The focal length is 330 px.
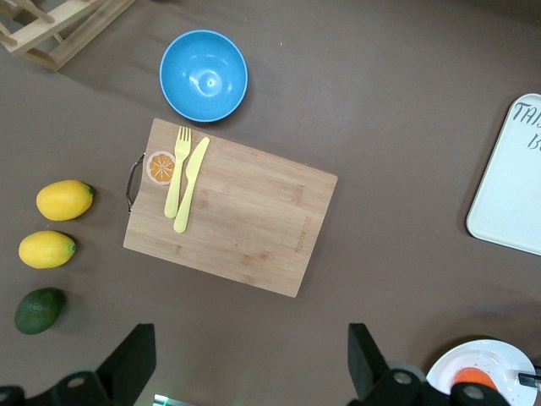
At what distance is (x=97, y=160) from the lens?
1.887 ft

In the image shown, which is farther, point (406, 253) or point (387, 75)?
point (406, 253)

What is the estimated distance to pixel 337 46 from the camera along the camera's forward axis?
1.798 feet

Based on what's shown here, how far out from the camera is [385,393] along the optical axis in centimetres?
9.7

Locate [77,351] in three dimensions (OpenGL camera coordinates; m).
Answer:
(-0.386, -0.285, -0.639)

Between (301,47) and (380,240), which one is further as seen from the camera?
(380,240)

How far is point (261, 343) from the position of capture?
2.104ft

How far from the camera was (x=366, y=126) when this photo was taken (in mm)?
572

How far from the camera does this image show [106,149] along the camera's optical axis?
572mm

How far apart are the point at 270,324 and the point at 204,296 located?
13.8cm

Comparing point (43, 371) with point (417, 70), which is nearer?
point (417, 70)

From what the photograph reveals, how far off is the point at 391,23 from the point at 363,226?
34.9 cm

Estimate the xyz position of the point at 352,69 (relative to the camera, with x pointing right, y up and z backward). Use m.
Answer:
(0.134, 0.233, -0.555)

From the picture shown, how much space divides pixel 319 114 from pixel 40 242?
1.720ft

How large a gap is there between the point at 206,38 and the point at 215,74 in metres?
0.056

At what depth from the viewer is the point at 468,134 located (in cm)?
57.7

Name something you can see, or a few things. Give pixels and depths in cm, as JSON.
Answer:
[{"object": "plate", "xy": [507, 359], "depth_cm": 64.3}]

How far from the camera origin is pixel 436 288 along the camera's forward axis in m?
0.628
